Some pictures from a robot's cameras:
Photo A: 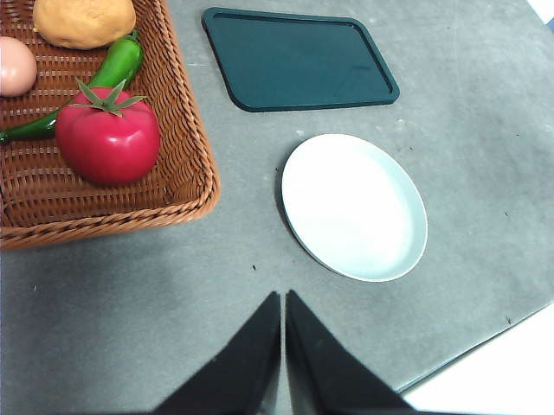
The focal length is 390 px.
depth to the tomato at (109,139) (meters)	0.296
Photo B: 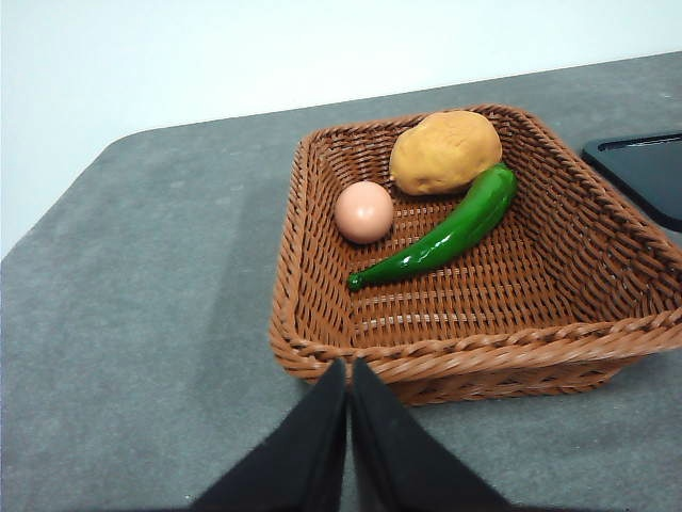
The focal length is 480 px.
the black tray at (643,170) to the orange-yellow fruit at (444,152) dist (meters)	0.193
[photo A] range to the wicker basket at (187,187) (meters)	0.353
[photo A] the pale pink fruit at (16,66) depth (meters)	0.335
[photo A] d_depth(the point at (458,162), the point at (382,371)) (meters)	0.195
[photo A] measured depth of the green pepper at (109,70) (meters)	0.373
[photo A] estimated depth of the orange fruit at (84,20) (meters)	0.362
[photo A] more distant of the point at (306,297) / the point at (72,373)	point at (306,297)
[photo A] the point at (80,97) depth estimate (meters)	0.317
